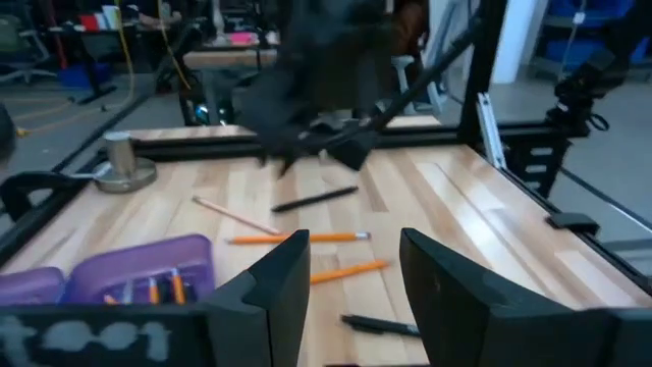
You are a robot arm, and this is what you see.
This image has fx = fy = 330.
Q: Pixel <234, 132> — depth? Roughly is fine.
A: Estimated at 0.75 m.
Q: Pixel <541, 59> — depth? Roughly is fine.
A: Estimated at 4.33 m.
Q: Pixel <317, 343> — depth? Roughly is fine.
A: Estimated at 0.31 m.
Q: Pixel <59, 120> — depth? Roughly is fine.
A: Estimated at 3.18 m.
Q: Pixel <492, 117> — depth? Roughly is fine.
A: Estimated at 0.64 m.
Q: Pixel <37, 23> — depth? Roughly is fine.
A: Estimated at 3.74 m.
